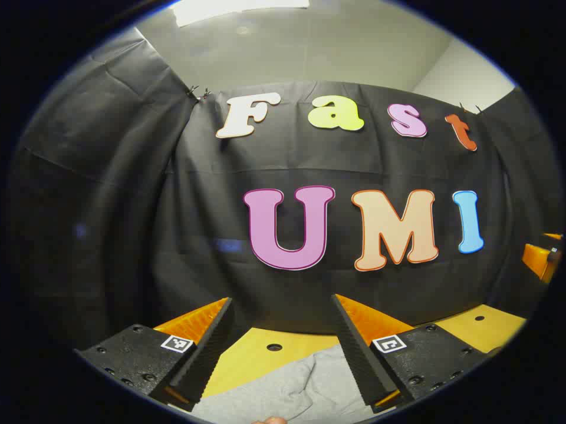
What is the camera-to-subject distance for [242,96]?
859mm

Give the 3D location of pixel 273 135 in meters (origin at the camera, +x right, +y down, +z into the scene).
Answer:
(-0.040, -0.376, 0.756)

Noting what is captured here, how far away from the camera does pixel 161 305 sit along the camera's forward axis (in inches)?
24.77

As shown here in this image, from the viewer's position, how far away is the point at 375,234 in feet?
1.99

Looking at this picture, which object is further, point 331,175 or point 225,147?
point 225,147

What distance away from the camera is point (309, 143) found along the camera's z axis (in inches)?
28.49

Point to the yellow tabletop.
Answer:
(260, 357)

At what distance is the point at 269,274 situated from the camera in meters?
0.65

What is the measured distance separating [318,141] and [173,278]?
900mm

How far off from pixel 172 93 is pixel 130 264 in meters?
0.91

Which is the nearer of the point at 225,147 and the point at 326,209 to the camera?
the point at 326,209

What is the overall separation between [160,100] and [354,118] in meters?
0.91

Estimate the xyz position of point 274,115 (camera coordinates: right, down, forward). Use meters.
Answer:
(-0.041, -0.525, 0.790)

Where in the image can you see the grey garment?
(290,389)

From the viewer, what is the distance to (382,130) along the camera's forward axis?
716 mm

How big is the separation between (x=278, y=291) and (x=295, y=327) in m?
0.20

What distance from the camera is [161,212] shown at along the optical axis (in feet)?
2.31

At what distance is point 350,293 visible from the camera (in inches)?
23.22

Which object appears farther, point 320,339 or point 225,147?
point 225,147
